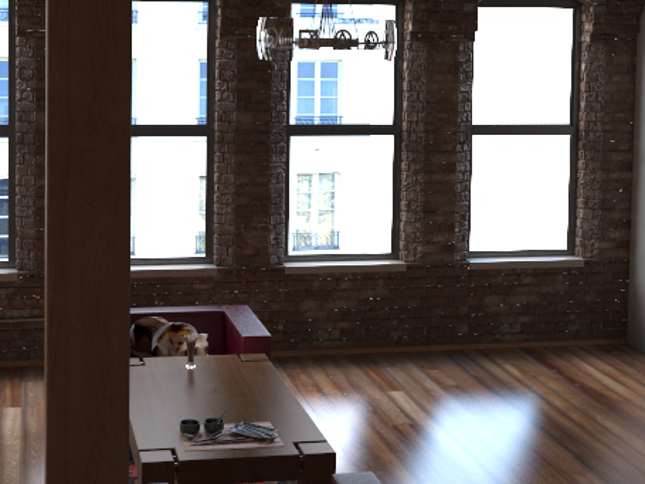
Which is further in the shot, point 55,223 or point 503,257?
point 503,257

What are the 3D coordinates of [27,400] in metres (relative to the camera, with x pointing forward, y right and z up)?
(8.40, -1.96, -1.05)

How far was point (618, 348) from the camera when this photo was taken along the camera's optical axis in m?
10.2

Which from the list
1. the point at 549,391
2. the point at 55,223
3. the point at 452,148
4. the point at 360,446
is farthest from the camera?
the point at 452,148

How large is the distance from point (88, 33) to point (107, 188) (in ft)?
1.78

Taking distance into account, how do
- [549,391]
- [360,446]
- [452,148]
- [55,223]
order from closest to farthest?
[55,223], [360,446], [549,391], [452,148]

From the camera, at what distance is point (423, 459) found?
297 inches

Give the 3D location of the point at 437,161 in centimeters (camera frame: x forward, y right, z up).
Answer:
(970, 88, 62)

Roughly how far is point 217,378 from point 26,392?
209 centimetres

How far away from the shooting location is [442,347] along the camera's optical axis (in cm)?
996

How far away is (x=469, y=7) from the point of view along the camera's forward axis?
9.50m

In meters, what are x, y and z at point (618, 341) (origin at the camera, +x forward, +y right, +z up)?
(10.30, 2.36, -0.78)

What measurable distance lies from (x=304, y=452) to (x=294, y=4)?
444cm

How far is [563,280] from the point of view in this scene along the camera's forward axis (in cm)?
1012

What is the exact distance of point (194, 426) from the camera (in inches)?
241

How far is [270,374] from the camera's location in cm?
719

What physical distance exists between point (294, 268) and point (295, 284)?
0.40 feet

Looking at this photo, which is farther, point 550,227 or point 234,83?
point 550,227

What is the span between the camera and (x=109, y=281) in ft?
14.5

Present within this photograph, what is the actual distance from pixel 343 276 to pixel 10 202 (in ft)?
8.41

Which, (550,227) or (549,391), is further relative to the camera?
(550,227)

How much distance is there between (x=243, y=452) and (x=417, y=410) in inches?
107

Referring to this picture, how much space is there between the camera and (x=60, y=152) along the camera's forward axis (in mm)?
4312
